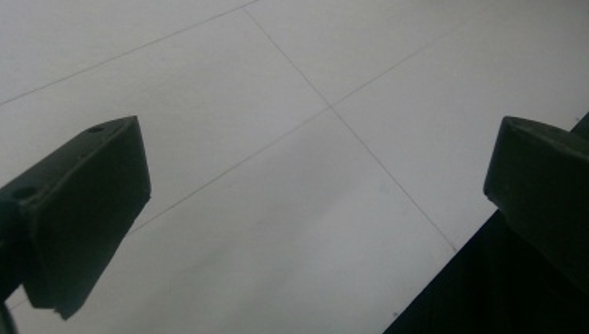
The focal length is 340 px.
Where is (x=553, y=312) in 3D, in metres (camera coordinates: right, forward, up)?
(0.140, 0.184, -0.079)

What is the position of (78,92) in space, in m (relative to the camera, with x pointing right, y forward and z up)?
(-0.114, 0.176, 0.039)

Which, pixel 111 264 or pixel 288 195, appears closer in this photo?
pixel 111 264

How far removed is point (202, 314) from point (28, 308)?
0.068 metres

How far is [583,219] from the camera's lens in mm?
61

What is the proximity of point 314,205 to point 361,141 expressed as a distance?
1.98 inches

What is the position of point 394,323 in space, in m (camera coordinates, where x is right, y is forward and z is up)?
(0.048, 0.162, -0.075)

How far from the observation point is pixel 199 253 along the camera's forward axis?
157 mm

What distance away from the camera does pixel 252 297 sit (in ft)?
0.507

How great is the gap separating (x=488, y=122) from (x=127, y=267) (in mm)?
229

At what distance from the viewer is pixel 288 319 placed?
154 millimetres

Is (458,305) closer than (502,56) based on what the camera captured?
Yes

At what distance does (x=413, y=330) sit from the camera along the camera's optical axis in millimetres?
163

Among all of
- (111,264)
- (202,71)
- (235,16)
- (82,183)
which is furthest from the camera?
(235,16)

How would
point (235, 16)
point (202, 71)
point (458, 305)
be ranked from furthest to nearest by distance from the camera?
point (235, 16) → point (202, 71) → point (458, 305)

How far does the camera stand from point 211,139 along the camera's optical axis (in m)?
0.181

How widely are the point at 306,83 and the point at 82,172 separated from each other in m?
0.161

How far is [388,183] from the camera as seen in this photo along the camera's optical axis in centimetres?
19.2

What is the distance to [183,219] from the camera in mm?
162

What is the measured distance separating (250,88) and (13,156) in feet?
0.399

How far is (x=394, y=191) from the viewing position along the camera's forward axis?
7.49 inches

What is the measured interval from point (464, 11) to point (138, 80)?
247 mm

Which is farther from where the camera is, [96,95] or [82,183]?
[96,95]
